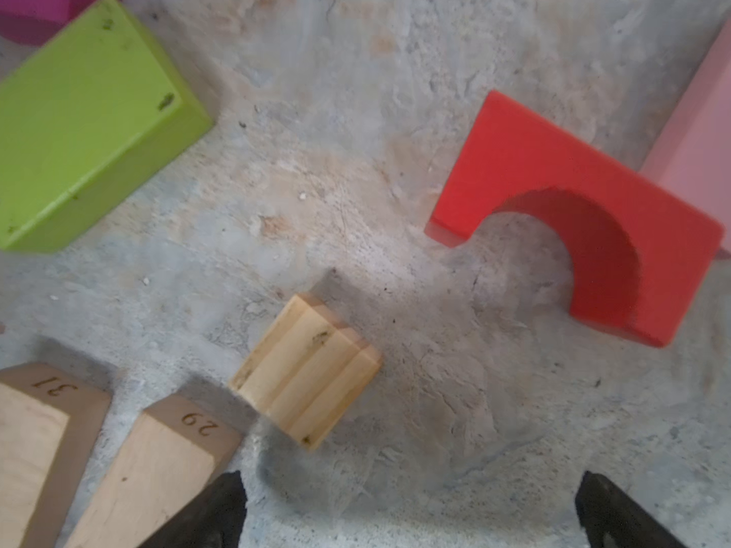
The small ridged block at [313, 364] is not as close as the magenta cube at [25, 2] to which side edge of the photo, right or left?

left

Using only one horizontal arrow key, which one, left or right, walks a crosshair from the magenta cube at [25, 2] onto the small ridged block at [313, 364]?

right

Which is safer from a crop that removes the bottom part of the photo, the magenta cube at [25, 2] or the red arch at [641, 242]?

the magenta cube

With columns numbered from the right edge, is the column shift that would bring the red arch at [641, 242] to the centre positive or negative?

positive

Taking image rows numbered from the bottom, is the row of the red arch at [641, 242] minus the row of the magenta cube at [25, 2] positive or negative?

negative

